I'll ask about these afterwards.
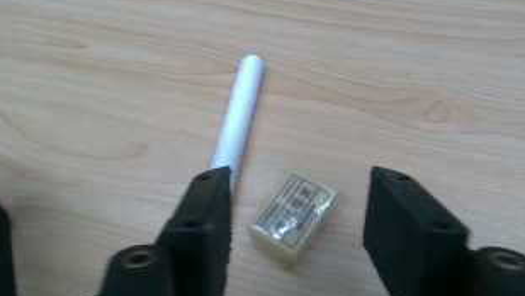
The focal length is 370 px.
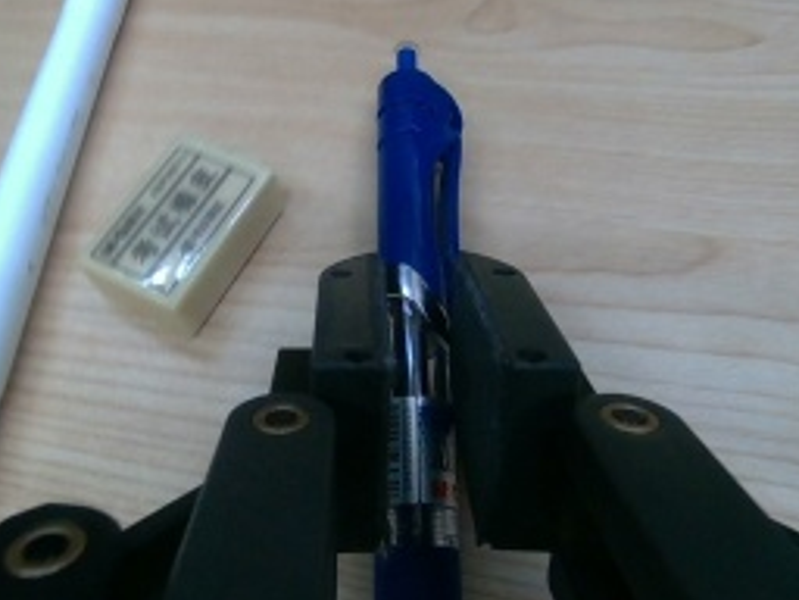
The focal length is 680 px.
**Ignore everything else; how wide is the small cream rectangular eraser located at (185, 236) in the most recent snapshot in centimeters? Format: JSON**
{"value_cm": 2.3}

